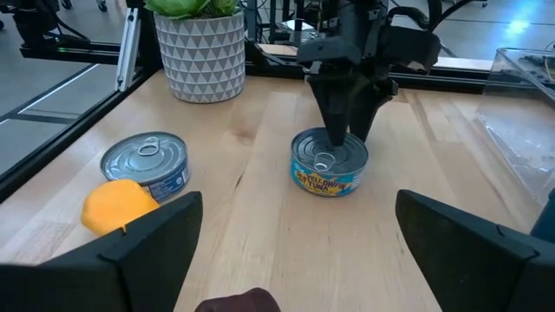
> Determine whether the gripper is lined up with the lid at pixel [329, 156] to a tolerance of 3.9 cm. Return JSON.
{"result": false}
